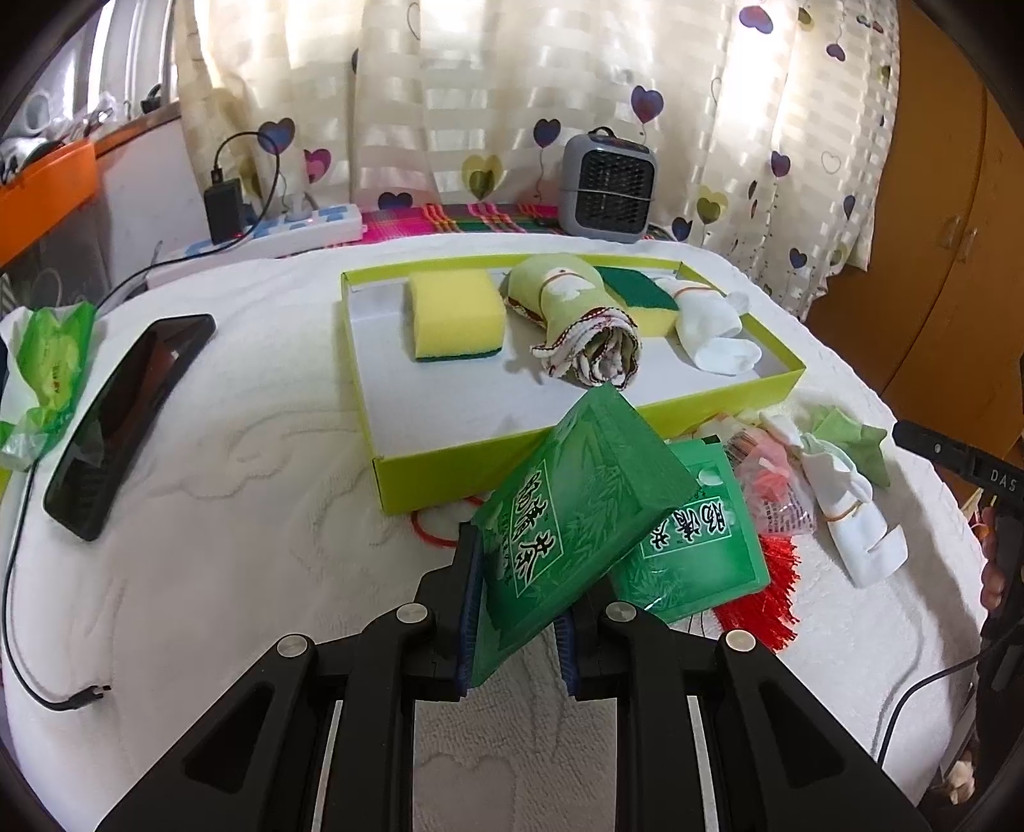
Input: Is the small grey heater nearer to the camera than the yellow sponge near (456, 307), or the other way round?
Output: the yellow sponge
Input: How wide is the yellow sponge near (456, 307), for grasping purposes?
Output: 2 inches
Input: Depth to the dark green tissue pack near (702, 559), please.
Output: 5 inches
